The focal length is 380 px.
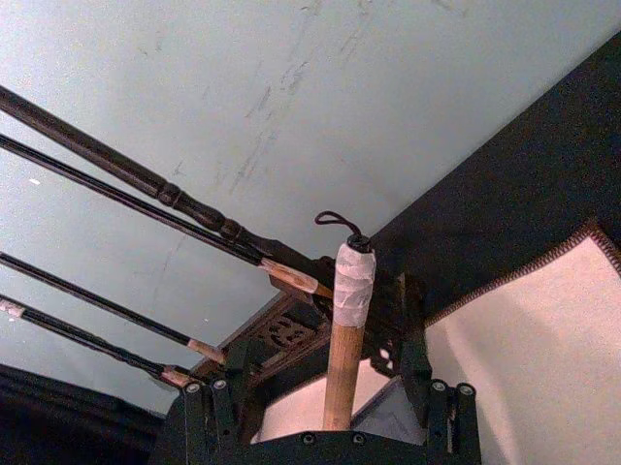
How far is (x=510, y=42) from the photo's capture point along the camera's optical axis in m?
0.284

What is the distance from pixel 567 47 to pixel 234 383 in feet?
1.063

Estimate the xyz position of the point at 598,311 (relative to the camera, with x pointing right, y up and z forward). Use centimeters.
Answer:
(14.1, -3.8, 18.4)

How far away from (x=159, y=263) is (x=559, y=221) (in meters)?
0.476

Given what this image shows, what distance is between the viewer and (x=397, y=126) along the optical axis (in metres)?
0.344

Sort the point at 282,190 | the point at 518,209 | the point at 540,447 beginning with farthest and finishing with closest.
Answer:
the point at 282,190 → the point at 518,209 → the point at 540,447

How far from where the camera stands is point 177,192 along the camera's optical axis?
220 mm

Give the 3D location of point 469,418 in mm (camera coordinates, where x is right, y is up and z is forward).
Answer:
(53, -61, 125)

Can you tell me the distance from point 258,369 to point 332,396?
18.7 cm

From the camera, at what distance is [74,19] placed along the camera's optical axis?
12.45 inches

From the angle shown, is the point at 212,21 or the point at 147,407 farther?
the point at 147,407

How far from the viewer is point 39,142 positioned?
0.415 m

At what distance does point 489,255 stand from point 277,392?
28.7cm

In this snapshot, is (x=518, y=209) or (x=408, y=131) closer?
(x=518, y=209)

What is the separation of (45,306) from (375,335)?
0.662m

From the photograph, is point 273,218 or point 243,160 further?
point 273,218

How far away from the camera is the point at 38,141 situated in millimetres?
414

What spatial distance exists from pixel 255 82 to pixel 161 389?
30.89 inches

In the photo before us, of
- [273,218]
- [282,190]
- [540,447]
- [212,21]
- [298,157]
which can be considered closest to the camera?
[540,447]

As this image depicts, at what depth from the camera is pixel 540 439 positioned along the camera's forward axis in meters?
0.179

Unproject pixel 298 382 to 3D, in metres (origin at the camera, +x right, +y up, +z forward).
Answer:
(-0.011, -0.157, 0.401)

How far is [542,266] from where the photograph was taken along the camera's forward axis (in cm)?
22.1

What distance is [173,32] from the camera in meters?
0.312
